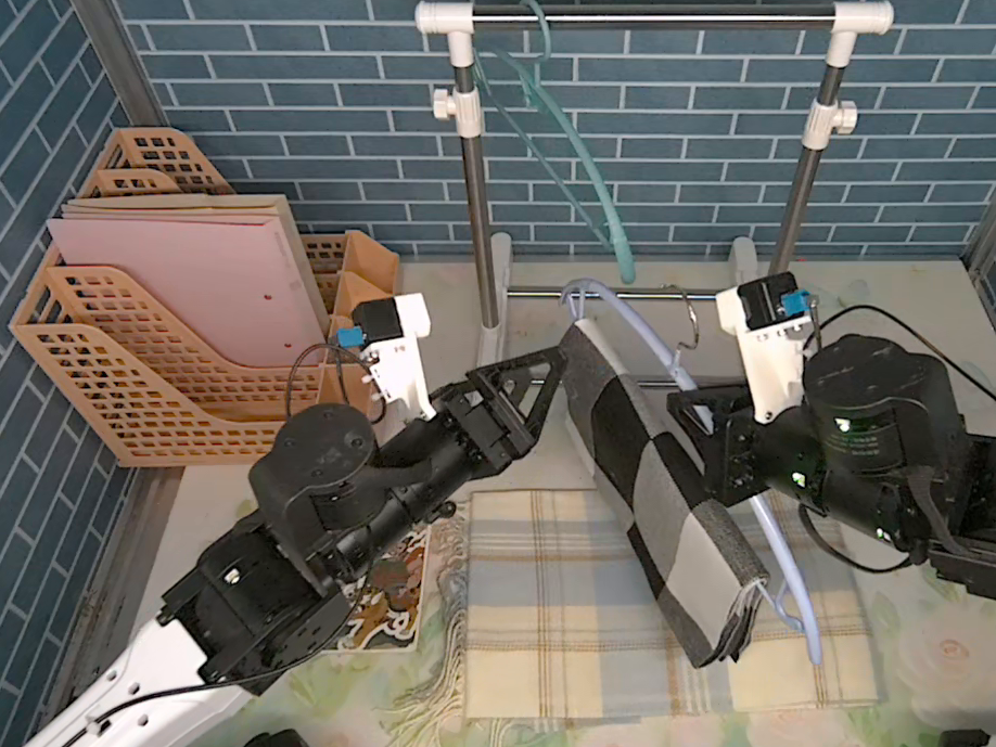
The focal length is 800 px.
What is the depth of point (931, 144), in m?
1.11
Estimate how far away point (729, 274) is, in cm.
120.0
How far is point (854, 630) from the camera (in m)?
0.86
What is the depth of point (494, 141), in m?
0.87
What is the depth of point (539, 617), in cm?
86.9
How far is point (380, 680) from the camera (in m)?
0.84
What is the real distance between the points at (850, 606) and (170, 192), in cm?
92.6
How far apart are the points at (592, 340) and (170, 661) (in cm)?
43.4
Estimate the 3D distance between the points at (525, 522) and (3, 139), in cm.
67.8
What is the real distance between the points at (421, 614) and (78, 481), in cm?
43.0
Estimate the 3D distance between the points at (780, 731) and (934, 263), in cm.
76.6
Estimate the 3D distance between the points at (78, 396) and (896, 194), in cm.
110.4
